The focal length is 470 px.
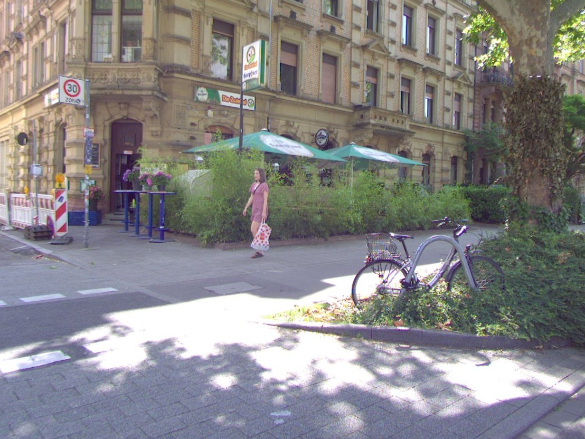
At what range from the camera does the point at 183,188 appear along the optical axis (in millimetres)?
12369

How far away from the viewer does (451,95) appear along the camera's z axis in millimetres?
28155

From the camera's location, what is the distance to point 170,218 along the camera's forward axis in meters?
12.7

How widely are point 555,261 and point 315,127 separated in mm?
15345

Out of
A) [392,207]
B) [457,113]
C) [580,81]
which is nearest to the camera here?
[392,207]

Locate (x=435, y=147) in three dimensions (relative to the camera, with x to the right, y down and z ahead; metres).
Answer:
(8.23, -4.04, 27.38)

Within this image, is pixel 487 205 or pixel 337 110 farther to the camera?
pixel 337 110

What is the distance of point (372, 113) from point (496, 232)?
15.1 metres

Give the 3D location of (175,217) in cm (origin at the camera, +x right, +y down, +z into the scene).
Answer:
(-317, -6, 1271)

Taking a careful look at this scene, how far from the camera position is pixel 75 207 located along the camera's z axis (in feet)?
52.2

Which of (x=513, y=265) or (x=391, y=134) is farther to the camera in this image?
(x=391, y=134)

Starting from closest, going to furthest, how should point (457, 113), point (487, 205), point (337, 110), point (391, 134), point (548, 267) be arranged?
point (548, 267) → point (487, 205) → point (337, 110) → point (391, 134) → point (457, 113)

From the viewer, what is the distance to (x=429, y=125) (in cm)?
2635

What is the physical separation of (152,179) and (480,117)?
2507 cm

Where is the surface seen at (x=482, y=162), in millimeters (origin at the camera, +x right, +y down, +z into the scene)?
(12478, -3613, 31350)

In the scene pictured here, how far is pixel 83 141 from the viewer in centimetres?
1576

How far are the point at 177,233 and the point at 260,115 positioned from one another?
772 centimetres

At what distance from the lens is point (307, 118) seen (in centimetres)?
2022

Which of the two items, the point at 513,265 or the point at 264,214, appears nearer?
the point at 513,265

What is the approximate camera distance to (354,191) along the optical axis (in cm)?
1225

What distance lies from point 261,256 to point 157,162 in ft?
16.1

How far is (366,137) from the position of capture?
2173 centimetres

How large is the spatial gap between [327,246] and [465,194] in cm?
910
